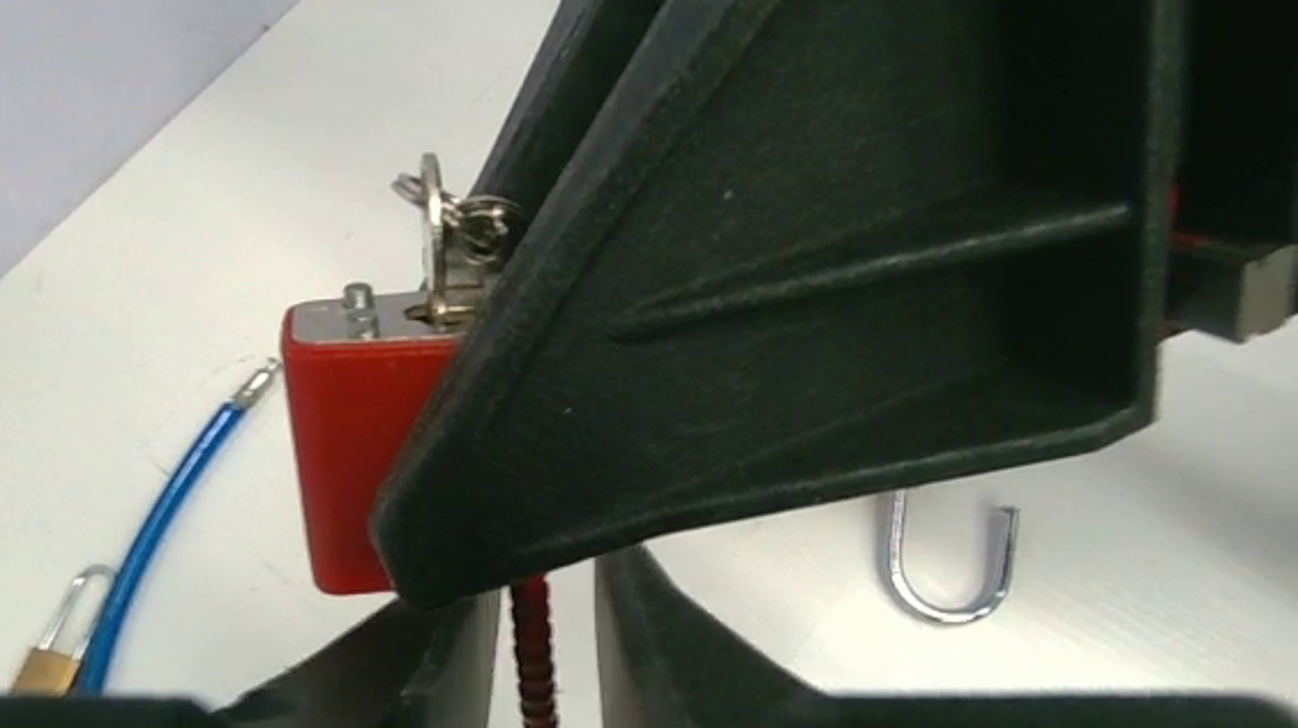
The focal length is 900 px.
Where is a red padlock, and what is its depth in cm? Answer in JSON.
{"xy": [363, 365], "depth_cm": 8.8}
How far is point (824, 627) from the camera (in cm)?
40.5
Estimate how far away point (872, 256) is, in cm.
8.3
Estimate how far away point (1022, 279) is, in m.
0.09
